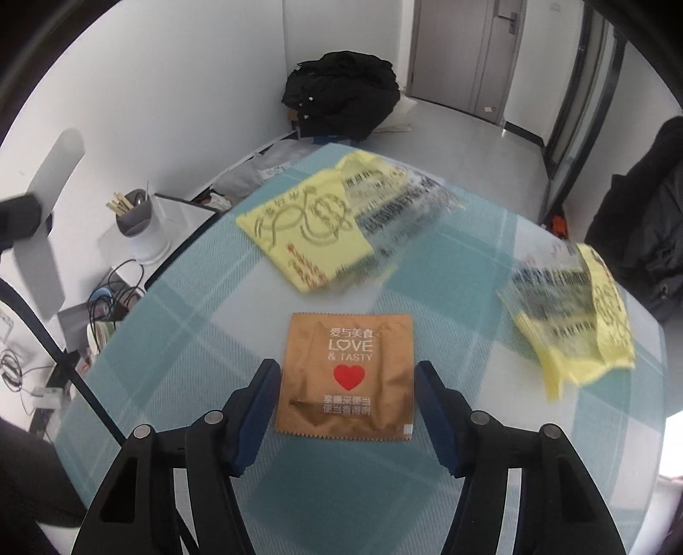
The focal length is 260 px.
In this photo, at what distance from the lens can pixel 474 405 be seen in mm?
115

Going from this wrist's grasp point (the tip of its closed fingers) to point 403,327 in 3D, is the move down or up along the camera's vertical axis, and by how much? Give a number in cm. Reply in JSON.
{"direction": "up", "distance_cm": 2.1}

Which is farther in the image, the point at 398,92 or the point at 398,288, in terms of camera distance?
the point at 398,92

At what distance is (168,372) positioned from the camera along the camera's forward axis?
0.118 meters

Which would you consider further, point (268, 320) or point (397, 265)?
point (397, 265)

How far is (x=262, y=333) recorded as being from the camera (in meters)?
0.134

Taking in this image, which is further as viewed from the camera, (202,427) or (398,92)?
(398,92)

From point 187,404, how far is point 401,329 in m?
0.119

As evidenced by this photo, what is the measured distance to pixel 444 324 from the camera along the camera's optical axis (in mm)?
138

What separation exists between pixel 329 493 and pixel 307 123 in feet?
3.306

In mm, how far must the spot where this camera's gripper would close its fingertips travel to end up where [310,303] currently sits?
42

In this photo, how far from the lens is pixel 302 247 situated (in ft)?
0.489

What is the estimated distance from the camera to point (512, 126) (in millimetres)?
1493

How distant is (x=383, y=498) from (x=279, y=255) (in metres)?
0.139

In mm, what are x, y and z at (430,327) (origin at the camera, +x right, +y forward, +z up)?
(45, 138, -16)

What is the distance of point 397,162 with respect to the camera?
22.3cm

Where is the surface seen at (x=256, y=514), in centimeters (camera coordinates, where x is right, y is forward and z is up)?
(-4.3, 8.5, -10.0)

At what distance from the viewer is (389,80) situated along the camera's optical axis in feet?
2.575

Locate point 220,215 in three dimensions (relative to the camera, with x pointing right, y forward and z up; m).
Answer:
(-0.296, 0.537, 0.188)

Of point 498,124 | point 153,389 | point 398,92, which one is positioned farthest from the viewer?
point 498,124

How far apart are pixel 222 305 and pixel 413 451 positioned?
0.128 meters

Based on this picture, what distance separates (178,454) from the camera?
55 mm

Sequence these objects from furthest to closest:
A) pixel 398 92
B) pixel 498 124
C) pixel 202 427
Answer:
pixel 498 124 > pixel 398 92 > pixel 202 427

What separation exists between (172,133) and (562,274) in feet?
3.122

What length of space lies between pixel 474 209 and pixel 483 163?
1252 millimetres

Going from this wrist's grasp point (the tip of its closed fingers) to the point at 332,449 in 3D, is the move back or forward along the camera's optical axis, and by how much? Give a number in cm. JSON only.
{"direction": "back", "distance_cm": 2.4}

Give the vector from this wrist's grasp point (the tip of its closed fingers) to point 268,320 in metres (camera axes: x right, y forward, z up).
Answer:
(-0.045, 0.009, 0.024)
